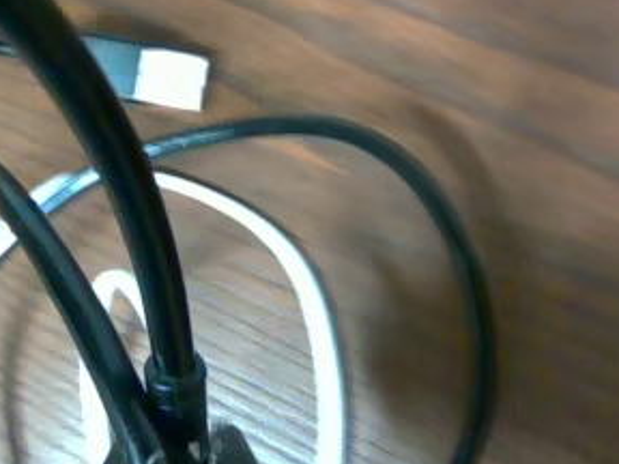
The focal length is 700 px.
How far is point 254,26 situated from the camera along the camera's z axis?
161 millimetres

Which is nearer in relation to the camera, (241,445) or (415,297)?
(241,445)

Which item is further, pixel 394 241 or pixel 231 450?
pixel 394 241

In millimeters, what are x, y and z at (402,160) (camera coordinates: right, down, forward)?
(18, -15, 149)

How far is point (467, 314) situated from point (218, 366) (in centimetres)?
5.1

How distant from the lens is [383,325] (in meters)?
0.144

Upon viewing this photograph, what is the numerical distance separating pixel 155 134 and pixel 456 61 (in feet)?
0.219

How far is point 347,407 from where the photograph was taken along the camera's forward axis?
143mm

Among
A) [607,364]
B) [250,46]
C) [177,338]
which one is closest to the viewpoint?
[177,338]

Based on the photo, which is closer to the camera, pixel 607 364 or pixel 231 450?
pixel 231 450

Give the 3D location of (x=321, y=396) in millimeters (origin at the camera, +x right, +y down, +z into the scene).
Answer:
(2, 33, 144)

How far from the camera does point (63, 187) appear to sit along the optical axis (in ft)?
0.542

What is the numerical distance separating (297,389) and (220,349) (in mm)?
19

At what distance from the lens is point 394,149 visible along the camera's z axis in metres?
0.150

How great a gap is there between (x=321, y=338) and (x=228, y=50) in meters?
0.069

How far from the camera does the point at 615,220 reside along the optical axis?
13.9cm

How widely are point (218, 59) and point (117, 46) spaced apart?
0.086ft

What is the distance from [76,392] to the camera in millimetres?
156

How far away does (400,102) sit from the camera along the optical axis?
0.495ft

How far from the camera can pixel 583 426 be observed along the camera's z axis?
0.134m

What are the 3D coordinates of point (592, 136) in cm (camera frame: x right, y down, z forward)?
(5.1, -1.7, 14.2)

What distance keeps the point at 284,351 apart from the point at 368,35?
6.9 cm

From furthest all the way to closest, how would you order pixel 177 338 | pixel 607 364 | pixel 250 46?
pixel 250 46, pixel 607 364, pixel 177 338
